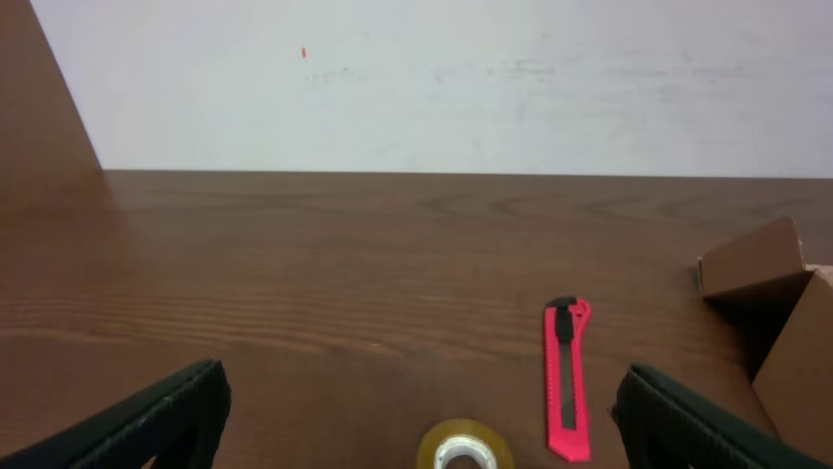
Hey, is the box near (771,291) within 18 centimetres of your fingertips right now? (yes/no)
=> No.
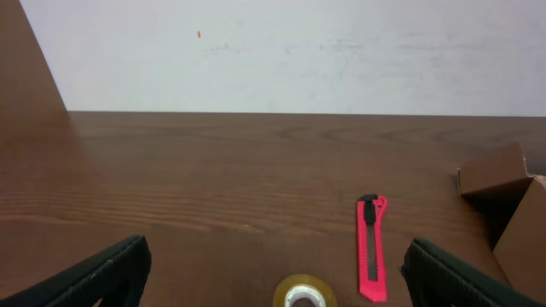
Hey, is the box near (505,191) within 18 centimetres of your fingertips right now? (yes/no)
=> No.
